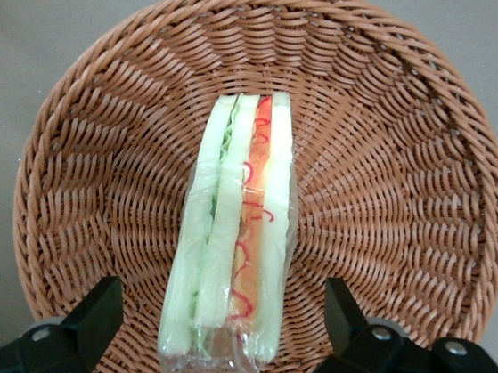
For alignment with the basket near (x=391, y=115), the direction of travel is right.
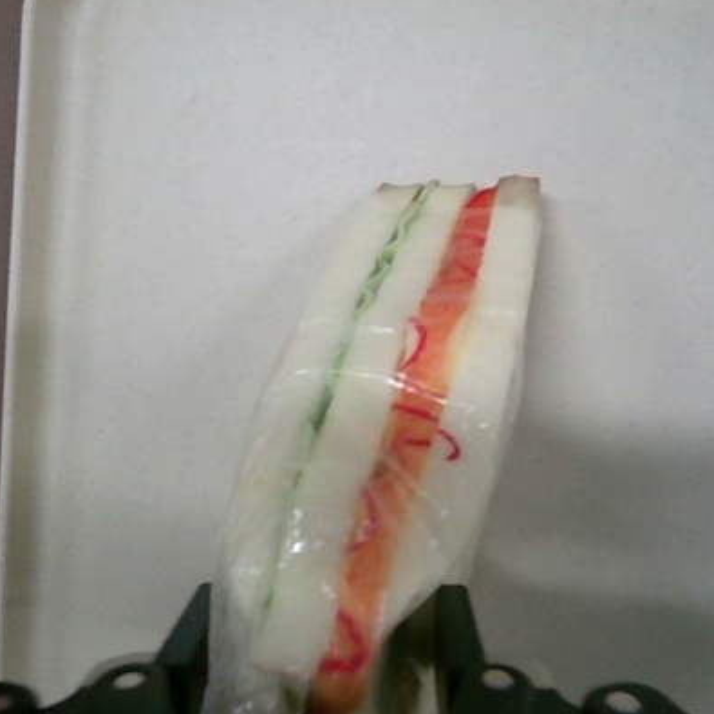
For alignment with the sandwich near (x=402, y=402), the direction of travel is right.
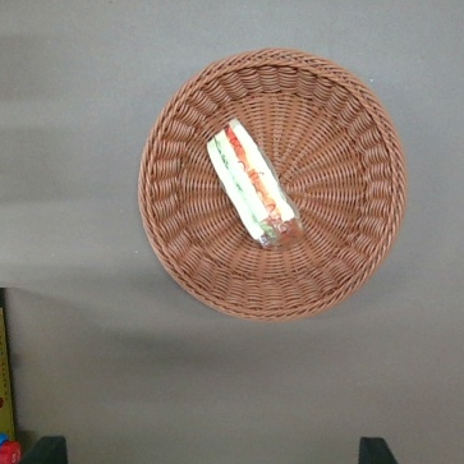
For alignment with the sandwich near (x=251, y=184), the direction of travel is right.
